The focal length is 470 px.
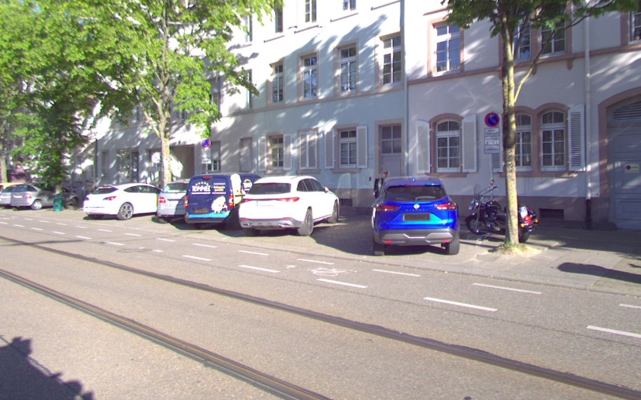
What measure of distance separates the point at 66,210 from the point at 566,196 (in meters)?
26.3

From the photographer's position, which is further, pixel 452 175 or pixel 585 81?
pixel 452 175

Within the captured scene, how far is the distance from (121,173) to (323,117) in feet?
64.8

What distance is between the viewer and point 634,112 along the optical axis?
1184cm

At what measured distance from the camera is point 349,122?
60.5ft

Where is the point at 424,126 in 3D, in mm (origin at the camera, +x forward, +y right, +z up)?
(16057, 3651, 2489)

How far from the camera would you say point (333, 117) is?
19065mm

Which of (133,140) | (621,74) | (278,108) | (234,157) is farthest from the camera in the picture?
(133,140)

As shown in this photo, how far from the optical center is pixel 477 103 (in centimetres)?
1469

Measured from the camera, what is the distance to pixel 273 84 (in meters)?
21.9

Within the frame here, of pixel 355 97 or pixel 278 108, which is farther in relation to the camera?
pixel 278 108

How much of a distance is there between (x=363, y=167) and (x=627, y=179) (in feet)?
29.3

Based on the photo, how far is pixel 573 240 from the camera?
11.4 meters

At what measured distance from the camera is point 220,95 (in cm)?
2449

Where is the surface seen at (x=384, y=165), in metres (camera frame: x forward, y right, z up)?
(17.55, 2.44, 1.25)

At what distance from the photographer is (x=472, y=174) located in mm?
14838

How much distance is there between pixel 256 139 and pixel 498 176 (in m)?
12.1

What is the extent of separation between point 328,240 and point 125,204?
10.7 metres

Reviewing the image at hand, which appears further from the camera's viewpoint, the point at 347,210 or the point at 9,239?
the point at 347,210

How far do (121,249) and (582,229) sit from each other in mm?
12379

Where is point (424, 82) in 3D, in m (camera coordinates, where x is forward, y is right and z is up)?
(16.04, 3.64, 4.02)

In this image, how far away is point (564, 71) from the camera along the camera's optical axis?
42.0 ft

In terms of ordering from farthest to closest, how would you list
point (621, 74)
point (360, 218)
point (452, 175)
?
point (360, 218) > point (452, 175) > point (621, 74)
